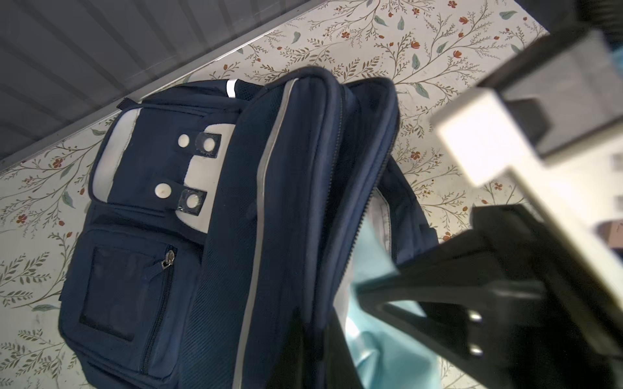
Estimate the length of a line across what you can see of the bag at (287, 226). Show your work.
Physical size ~ 41.4 cm
Edge pixels: (83, 228), (428, 226)
Size in the image = sqrt((428 - 83)**2 + (228 - 226)**2) = 345 px
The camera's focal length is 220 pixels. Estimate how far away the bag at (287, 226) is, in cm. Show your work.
Depth = focal length * physical size / size in the image = 220 * 41.4 / 345 = 26.4 cm
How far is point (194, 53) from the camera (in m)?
0.419
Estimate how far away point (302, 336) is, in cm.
7.6
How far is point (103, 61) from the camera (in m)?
0.354
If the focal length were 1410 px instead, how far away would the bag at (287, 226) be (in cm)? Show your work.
Depth = focal length * physical size / size in the image = 1410 * 41.4 / 345 = 169.2 cm
